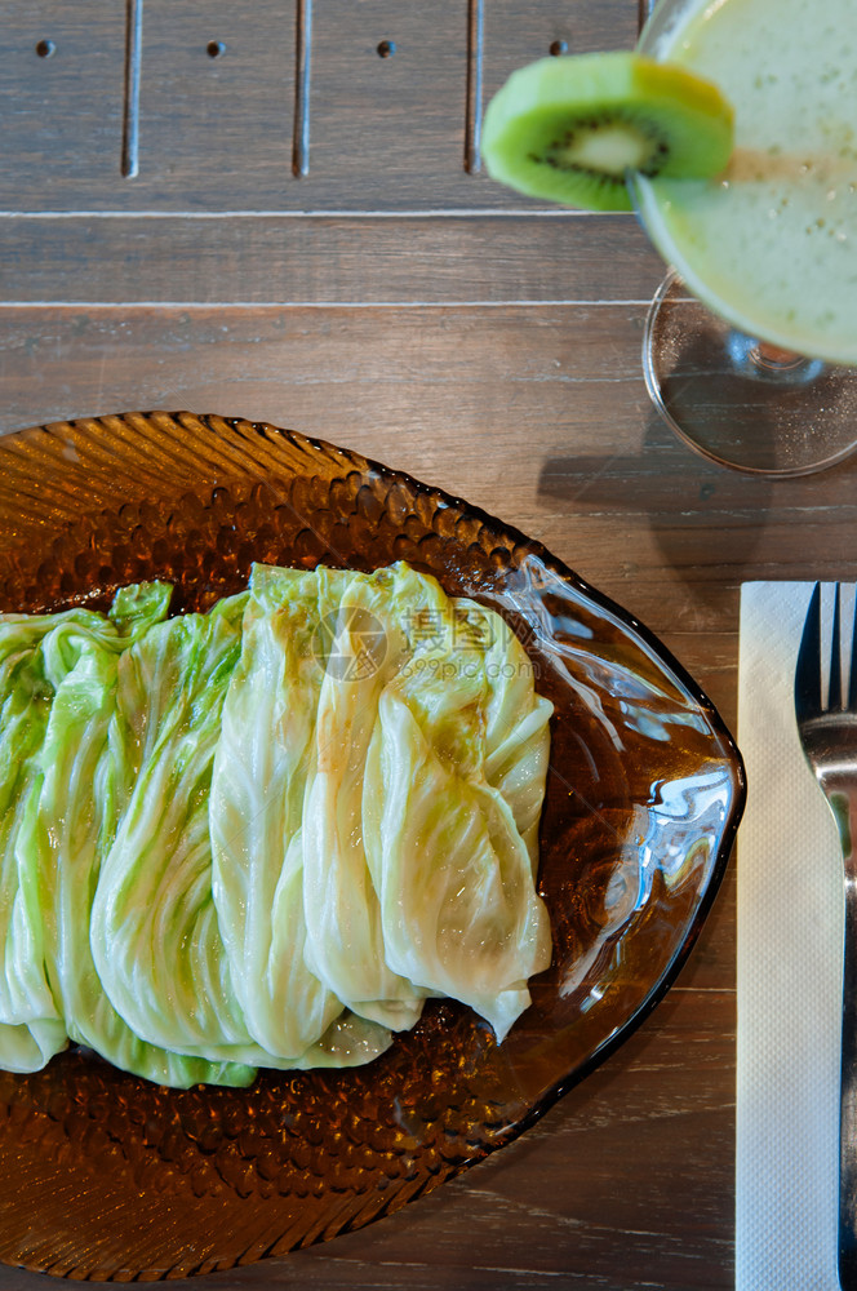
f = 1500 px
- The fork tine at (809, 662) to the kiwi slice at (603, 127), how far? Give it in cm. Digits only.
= 17.3
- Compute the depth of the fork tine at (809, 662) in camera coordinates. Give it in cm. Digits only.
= 44.4
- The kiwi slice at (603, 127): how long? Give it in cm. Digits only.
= 5.8
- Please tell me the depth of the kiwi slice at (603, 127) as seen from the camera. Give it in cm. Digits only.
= 34.9
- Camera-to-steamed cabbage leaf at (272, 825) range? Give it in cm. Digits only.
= 41.2
